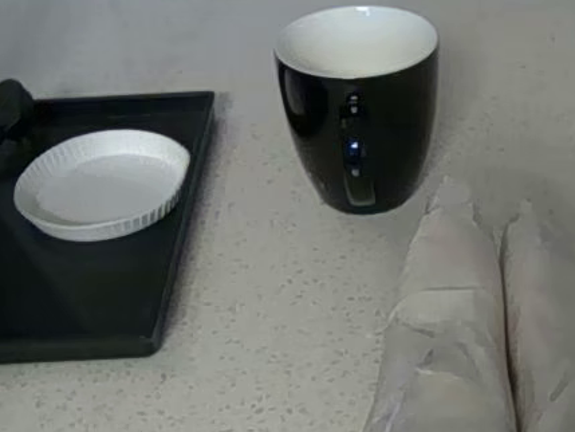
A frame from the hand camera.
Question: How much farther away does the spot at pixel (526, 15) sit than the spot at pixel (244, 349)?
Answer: About 10.1 in.

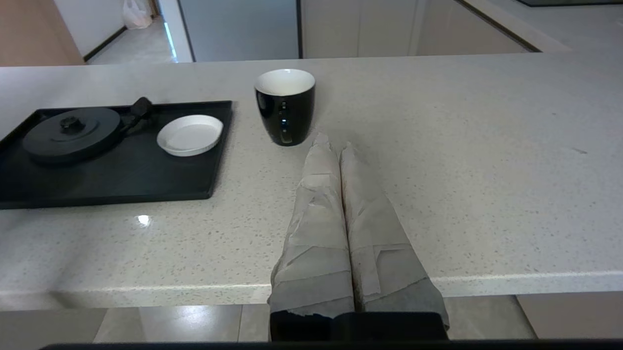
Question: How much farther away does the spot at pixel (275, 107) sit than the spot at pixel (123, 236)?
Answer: About 2.7 in.

